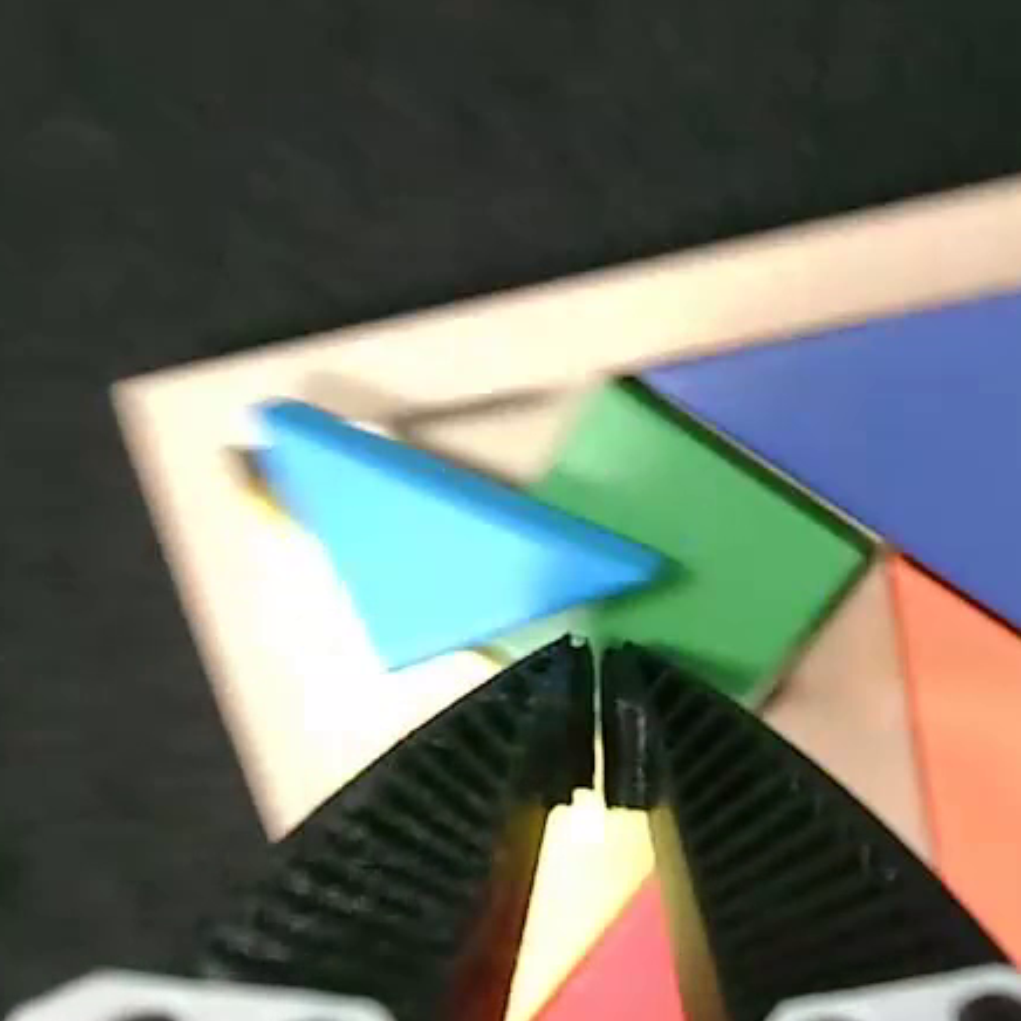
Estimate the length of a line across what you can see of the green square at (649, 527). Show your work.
Real size ≈ 3.8 cm
Endpoints: (552, 463), (812, 635)
Apparent size = √((812 - 552)² + (635 - 463)²) = 312 px
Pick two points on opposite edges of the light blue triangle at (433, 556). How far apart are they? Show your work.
Real size ≈ 2.8 cm
Endpoints: (384, 665), (473, 469)
Apparent size = √((473 - 384)² + (665 - 469)²) = 215 px
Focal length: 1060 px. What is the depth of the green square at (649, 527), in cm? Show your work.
Depth = focal length × real size / apparent size = 1060 × 3.8 / 312 = 12.9 cm
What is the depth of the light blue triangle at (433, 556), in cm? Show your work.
Depth = focal length × real size / apparent size = 1060 × 2.8 / 215 = 13.8 cm
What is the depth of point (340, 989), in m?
0.080
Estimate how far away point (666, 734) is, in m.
0.115
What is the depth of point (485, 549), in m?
0.127
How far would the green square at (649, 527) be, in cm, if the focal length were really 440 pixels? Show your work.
Depth = focal length × real size / apparent size = 440 × 3.8 / 312 = 5.4 cm
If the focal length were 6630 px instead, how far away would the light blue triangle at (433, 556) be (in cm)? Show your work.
Depth = focal length × real size / apparent size = 6630 × 2.8 / 215 = 86.3 cm
